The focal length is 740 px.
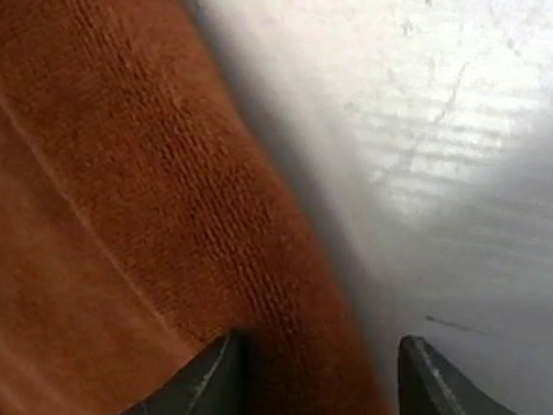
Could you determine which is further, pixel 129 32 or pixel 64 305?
pixel 64 305

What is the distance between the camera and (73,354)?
0.208m

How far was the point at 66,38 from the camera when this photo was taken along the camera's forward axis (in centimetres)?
14.4

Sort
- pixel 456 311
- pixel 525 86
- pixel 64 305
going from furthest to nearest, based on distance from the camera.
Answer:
pixel 64 305 → pixel 456 311 → pixel 525 86

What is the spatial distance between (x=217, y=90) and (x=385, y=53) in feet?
0.116

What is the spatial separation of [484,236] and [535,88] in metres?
0.028

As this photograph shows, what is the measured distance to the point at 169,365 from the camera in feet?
0.607

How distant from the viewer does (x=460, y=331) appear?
0.140 meters

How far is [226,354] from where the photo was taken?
12.9 centimetres

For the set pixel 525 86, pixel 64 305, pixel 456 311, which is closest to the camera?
pixel 525 86

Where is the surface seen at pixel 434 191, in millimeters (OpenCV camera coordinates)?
(29, -3, 134)

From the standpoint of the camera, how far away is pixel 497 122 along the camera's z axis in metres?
0.121

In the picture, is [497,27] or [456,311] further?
[456,311]

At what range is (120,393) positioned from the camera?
20.0 cm

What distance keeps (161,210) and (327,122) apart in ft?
0.120

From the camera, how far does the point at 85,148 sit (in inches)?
5.81

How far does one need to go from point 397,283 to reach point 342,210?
0.060ft

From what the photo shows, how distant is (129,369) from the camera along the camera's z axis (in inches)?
7.67

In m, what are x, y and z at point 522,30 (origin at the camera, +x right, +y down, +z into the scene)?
(0.038, -0.027, 0.113)

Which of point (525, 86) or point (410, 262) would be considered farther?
point (410, 262)

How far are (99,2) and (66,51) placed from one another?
11mm

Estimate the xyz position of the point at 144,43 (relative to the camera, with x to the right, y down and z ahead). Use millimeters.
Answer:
(-25, -31, 144)

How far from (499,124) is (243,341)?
0.203 ft
